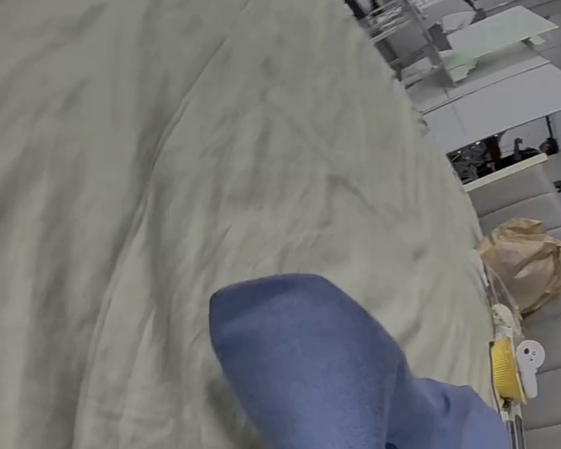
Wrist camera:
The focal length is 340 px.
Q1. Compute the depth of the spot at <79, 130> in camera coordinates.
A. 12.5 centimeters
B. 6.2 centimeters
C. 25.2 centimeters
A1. A

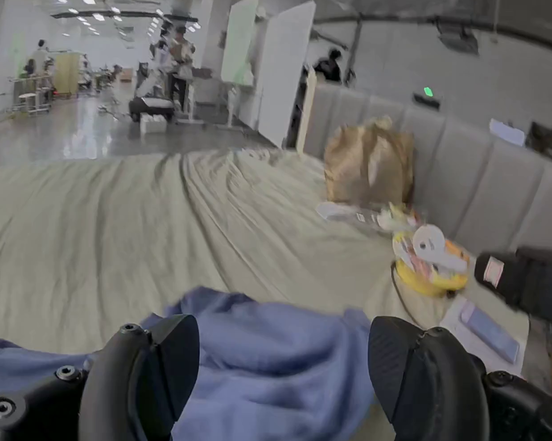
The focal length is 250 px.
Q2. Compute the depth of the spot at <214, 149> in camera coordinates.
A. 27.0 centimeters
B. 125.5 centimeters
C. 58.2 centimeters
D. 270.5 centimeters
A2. D

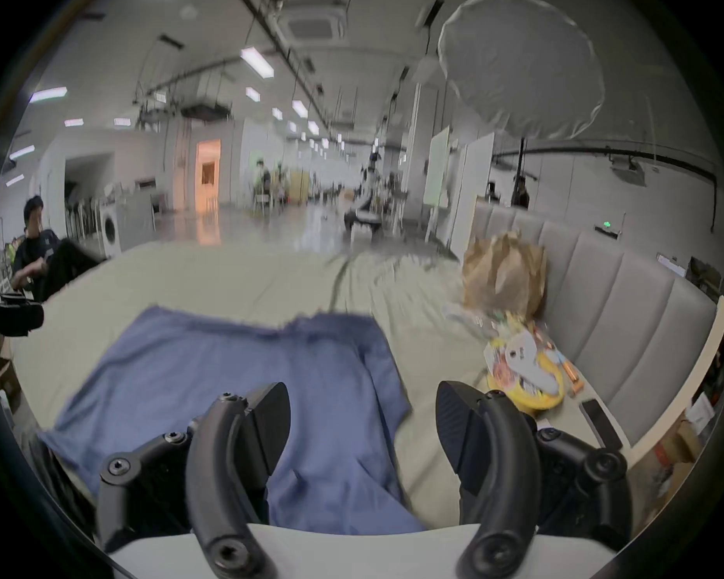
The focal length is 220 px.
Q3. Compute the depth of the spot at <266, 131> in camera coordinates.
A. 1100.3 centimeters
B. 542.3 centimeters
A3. B

